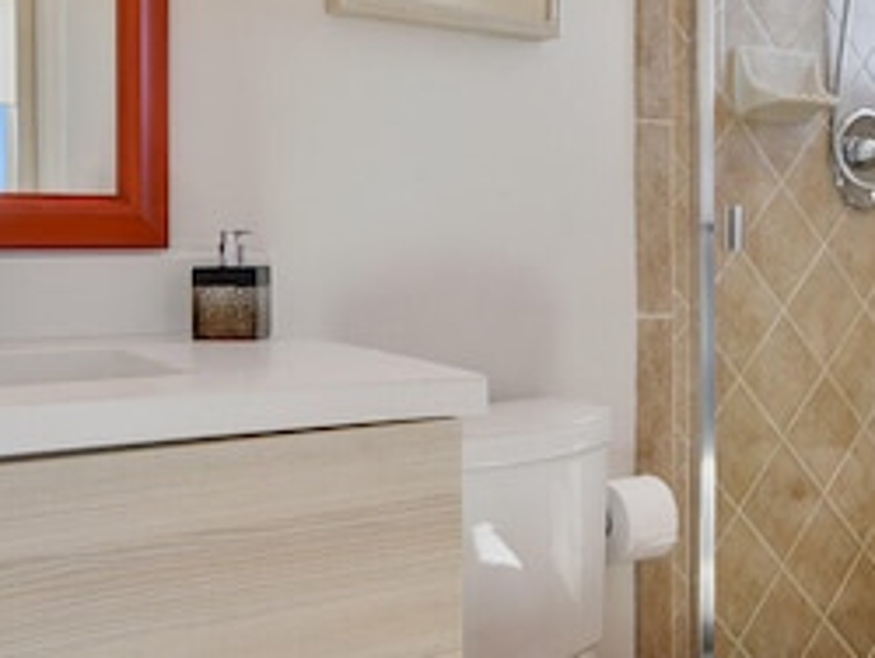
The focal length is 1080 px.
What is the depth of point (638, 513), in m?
1.544
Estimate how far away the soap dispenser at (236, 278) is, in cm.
132.1
